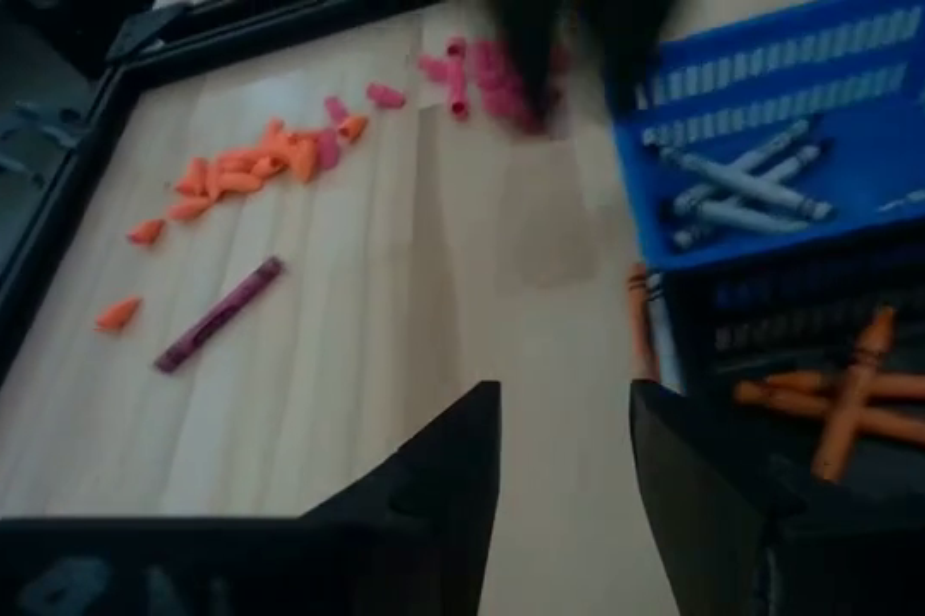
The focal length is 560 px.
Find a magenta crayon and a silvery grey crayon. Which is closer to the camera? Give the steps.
Magenta crayon: pixel (185, 348), depth: about 28.6 cm
Silvery grey crayon: pixel (740, 182), depth: about 23.4 cm
Compare the depths: 23.4 < 28.6
Answer: silvery grey crayon
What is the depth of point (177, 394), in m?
0.28
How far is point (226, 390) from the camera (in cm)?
27.1
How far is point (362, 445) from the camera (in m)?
0.24
